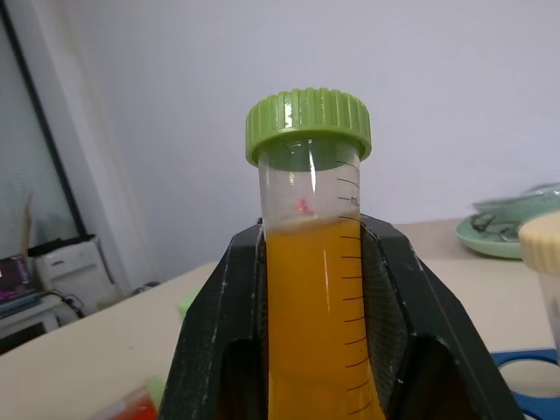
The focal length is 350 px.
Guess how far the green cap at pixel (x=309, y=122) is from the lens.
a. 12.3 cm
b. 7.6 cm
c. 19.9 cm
b
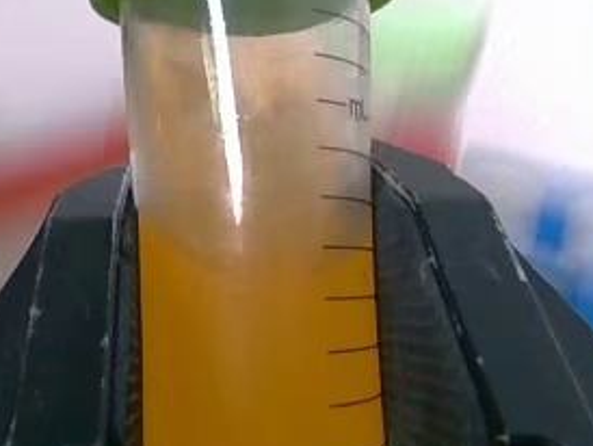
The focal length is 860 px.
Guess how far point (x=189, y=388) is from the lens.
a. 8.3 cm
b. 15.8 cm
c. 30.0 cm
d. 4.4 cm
a
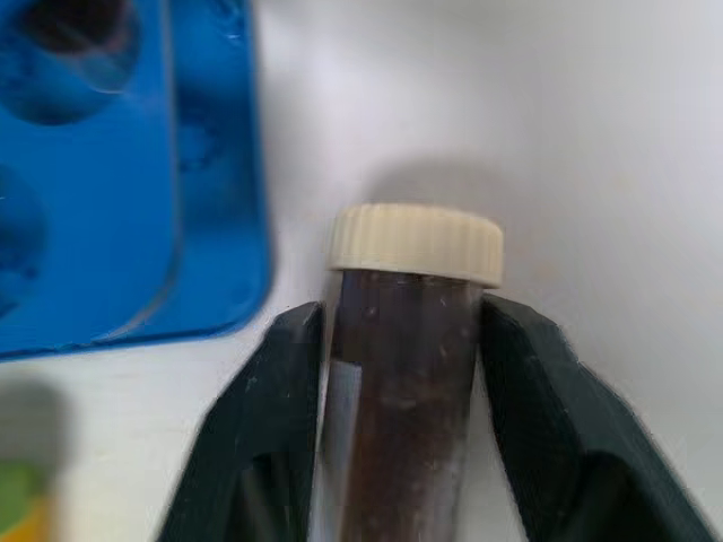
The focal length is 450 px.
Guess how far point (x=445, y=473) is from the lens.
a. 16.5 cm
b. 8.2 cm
b
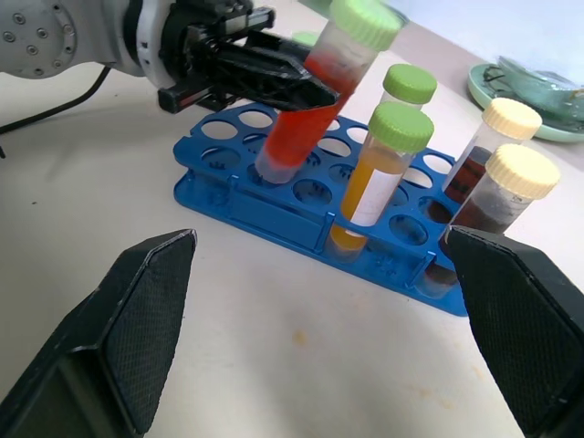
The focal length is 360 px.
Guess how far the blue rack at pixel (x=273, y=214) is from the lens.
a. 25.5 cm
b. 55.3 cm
a
